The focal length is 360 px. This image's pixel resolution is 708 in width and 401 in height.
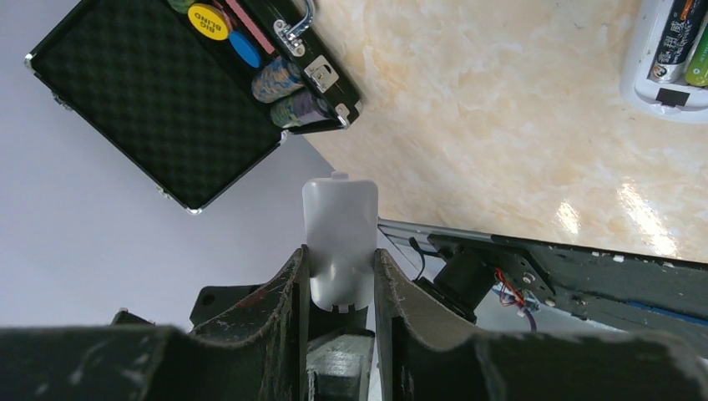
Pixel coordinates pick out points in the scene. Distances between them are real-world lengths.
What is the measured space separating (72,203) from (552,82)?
69.5 cm

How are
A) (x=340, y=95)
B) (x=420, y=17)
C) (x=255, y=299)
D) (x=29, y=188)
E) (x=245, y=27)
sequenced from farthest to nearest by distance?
(x=29, y=188) > (x=245, y=27) > (x=340, y=95) > (x=420, y=17) > (x=255, y=299)

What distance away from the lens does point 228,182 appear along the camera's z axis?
0.577 metres

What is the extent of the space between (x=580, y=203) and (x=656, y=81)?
0.453 ft

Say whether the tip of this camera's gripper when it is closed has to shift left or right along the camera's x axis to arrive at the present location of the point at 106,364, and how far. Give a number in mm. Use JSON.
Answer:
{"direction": "left", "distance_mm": 18}

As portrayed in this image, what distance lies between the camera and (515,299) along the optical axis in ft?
1.556

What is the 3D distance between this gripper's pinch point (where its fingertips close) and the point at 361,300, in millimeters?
21

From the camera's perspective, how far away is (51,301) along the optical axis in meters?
0.581

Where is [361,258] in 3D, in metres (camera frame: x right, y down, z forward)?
(0.003, 0.022, 0.143)

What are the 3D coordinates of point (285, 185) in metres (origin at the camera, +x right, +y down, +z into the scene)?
(-0.133, -0.034, 0.696)

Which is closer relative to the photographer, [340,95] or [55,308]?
[340,95]

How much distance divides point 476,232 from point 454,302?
0.288ft

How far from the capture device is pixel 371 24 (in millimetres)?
283

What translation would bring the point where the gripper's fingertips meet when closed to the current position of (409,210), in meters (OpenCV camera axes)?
(0.089, -0.008, 0.405)

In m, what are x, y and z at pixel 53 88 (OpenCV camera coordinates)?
(-0.411, -0.157, 0.488)

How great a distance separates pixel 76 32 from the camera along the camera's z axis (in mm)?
471

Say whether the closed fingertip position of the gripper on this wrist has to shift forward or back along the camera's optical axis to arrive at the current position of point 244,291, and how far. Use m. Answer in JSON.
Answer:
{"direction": "forward", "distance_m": 0.062}

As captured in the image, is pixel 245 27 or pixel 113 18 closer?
pixel 245 27

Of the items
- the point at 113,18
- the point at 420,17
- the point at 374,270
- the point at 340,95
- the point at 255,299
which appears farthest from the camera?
the point at 113,18

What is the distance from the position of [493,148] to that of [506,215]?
9.4 centimetres

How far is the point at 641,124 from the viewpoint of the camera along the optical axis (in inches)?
7.39

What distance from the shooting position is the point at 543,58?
0.200m

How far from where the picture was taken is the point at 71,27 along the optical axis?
46.8 centimetres

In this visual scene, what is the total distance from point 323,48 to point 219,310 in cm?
26.2

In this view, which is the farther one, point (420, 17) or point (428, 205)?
point (428, 205)

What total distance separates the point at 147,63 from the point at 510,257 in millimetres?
538

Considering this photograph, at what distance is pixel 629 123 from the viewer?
0.192 meters
